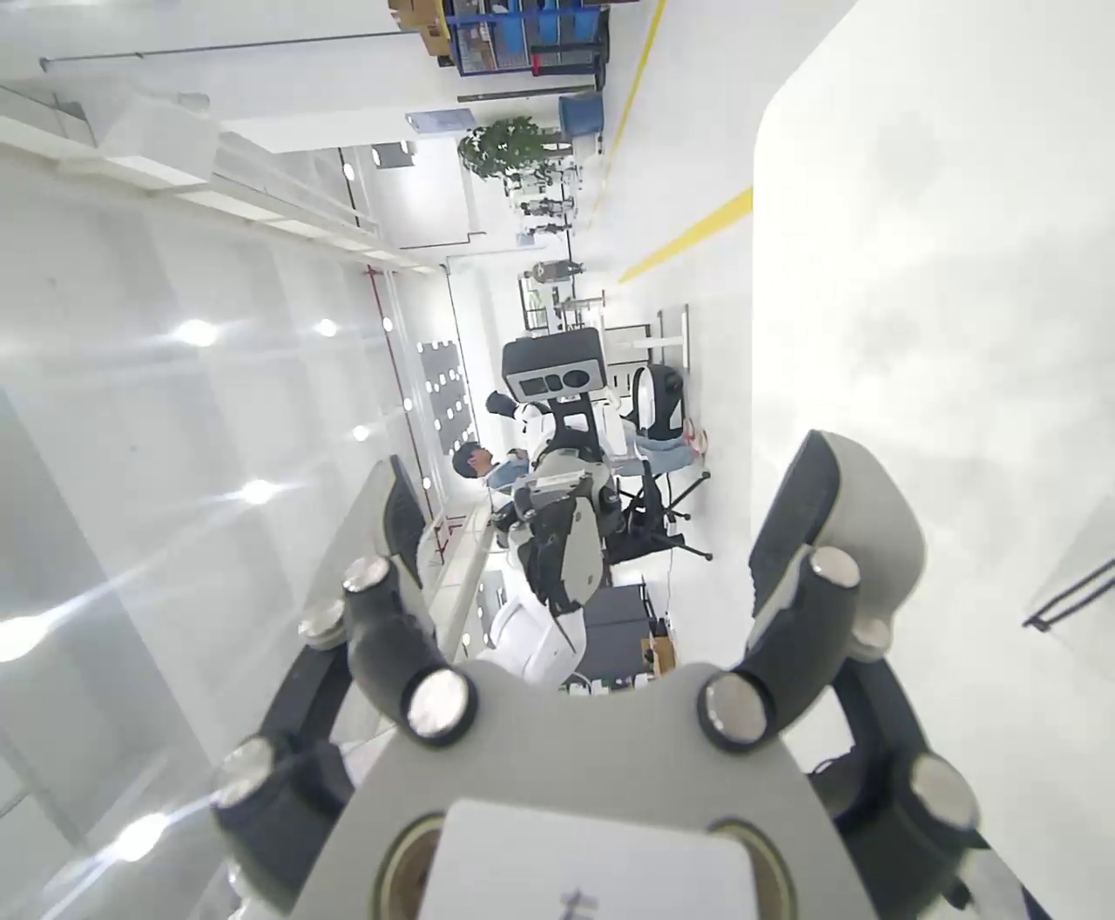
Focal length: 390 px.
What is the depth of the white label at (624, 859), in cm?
4.6
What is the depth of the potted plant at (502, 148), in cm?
491.3
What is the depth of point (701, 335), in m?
2.537
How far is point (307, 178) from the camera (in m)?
5.415
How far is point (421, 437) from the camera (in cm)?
745.8
